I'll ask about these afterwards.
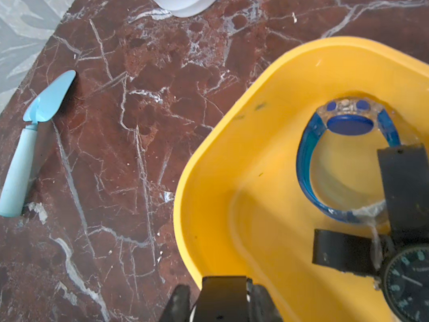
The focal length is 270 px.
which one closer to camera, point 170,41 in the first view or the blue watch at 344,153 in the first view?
The blue watch at 344,153 in the first view
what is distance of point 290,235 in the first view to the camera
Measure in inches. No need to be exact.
About 8 inches
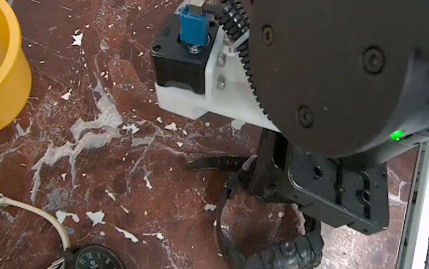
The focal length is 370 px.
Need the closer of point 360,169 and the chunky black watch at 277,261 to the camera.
Point 360,169
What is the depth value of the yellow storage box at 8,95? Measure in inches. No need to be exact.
About 10 inches
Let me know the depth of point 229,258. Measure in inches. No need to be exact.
About 11 inches
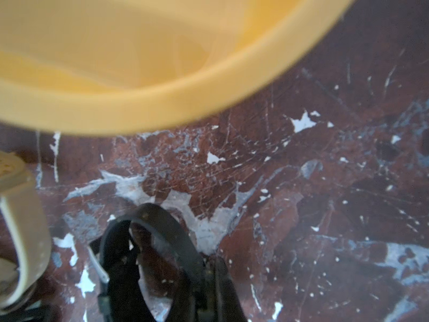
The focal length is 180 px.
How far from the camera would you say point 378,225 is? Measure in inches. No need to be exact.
About 4 inches
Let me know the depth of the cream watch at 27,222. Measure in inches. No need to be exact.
About 3 inches
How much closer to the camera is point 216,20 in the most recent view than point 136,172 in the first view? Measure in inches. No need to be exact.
8 inches
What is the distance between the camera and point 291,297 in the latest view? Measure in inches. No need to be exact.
About 4 inches
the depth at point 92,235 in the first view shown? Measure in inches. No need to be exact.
About 12 inches
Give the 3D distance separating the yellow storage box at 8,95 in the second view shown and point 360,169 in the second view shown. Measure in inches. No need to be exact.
About 9 inches
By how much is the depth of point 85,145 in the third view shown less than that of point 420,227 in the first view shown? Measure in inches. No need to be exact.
2 inches
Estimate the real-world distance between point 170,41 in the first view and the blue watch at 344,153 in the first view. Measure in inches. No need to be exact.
About 9 inches
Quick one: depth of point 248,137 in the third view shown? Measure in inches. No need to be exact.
About 4 inches
